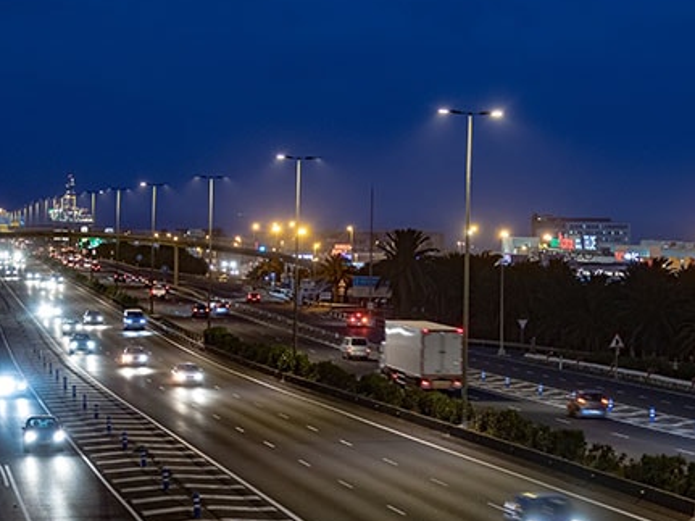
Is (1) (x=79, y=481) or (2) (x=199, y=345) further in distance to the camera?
(2) (x=199, y=345)

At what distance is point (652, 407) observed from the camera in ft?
176

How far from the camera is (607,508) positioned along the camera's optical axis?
99.1 feet

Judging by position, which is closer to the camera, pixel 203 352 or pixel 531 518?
pixel 531 518

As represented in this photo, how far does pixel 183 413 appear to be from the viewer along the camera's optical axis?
49622 millimetres

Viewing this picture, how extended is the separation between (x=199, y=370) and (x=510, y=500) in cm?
3532

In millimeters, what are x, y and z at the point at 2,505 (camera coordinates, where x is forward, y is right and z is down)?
(30454, -7925, 5640)

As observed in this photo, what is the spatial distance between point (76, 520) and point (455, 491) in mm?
9265

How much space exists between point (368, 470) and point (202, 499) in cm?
617

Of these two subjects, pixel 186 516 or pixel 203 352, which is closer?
pixel 186 516

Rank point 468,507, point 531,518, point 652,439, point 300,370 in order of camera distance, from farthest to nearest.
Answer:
point 300,370 > point 652,439 > point 468,507 > point 531,518

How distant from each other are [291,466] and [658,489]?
10.8m

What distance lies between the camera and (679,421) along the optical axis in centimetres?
4870

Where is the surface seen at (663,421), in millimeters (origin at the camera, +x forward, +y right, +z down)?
(48583, 11949, 6106)

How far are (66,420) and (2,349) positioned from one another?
35213mm

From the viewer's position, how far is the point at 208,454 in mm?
38916

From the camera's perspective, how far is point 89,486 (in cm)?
3304

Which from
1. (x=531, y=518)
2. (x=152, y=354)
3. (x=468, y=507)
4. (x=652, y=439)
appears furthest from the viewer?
(x=152, y=354)

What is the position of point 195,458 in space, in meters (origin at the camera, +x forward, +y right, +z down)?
(37.80, -4.36, 5.72)

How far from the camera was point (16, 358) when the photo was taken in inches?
2916

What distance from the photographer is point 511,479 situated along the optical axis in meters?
33.9

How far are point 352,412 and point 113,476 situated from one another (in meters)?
17.1

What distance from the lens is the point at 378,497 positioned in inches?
1232
